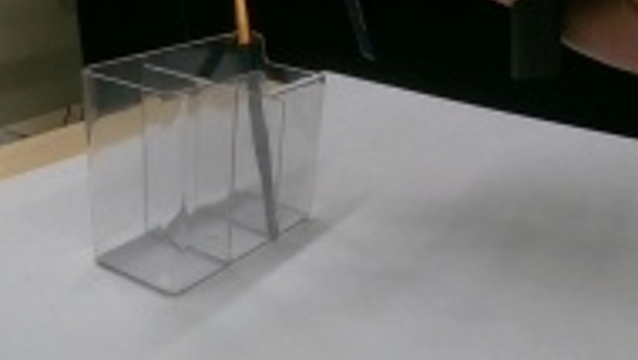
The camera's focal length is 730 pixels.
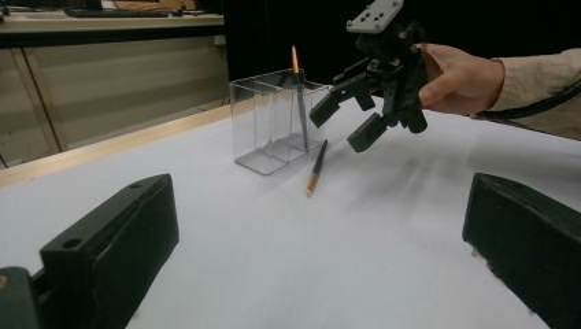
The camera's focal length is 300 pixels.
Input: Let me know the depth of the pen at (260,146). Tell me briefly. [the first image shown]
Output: 370 mm.
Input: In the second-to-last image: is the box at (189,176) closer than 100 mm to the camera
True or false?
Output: False
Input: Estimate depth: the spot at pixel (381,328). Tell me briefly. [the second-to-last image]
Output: Somewhere near 337 mm.
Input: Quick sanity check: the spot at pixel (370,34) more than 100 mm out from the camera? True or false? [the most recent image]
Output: True
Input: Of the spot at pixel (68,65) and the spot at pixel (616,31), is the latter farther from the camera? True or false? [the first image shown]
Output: False
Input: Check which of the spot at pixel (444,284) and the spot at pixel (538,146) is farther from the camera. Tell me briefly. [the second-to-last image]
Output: It would be the spot at pixel (538,146).
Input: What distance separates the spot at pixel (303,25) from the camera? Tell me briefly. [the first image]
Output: That's 1409 mm.
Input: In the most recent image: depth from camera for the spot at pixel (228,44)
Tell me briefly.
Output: The camera is 1390 mm from the spot at pixel (228,44).
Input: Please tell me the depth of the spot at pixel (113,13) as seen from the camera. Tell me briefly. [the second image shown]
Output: 1440 mm, roughly.
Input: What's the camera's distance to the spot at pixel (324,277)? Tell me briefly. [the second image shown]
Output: 227 mm from the camera.
